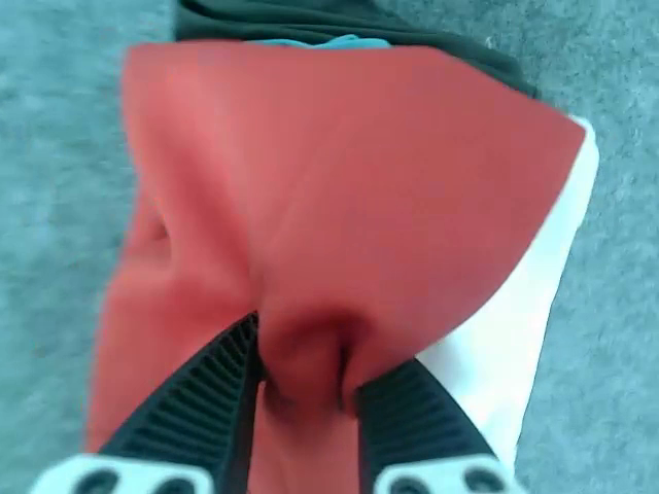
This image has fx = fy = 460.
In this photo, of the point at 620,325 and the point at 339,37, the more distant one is the point at 620,325.
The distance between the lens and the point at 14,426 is 21.3 centimeters.
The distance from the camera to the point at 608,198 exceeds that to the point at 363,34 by 4.9 centimeters.
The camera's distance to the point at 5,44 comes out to 18.8 centimeters.
